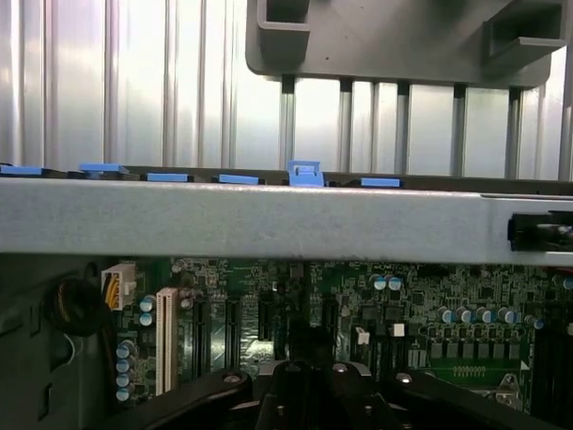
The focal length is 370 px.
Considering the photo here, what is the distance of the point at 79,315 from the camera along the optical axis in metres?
0.17

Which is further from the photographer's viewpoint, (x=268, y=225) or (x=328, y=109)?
(x=328, y=109)

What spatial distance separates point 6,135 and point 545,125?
1.200 feet

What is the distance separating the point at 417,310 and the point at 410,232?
0.569 feet

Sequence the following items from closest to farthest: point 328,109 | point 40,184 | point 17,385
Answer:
point 40,184
point 17,385
point 328,109

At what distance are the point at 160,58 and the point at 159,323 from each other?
0.560 ft

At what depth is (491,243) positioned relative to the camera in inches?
3.41

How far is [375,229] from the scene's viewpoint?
0.278ft

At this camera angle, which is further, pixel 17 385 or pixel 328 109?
pixel 328 109

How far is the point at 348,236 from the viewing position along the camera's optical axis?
8.4 cm

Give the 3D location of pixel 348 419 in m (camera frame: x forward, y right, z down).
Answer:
(0.079, 0.014, 0.044)

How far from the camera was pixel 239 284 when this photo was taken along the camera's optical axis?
235 mm

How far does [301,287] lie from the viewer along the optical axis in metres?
0.23

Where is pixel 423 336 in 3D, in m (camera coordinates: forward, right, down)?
(0.239, 0.089, 0.080)

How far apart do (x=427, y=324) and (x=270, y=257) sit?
19.2cm

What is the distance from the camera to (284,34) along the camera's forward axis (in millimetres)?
211

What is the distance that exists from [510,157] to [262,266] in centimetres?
18.9

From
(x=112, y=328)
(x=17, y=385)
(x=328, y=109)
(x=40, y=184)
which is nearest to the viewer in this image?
(x=40, y=184)

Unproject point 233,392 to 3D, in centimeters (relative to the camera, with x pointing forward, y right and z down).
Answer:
(9.3, -1.4, 4.5)

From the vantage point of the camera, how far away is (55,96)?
0.790 ft

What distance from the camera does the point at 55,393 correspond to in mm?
183

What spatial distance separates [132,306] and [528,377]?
0.26 meters

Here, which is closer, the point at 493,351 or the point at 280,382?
the point at 280,382
